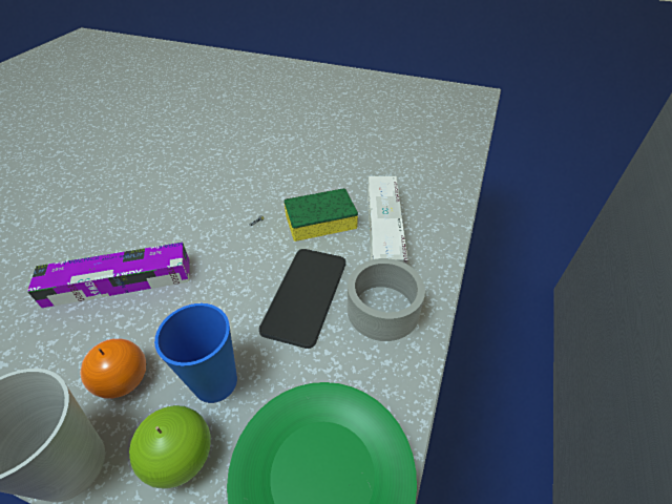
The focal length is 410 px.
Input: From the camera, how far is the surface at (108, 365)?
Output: Around 0.420m
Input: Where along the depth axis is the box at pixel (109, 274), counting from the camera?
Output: Around 0.530m
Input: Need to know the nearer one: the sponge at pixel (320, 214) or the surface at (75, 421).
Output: The surface at (75, 421)
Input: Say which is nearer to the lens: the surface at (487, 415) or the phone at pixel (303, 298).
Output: The phone at pixel (303, 298)
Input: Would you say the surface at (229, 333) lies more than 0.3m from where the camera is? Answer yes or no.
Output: Yes
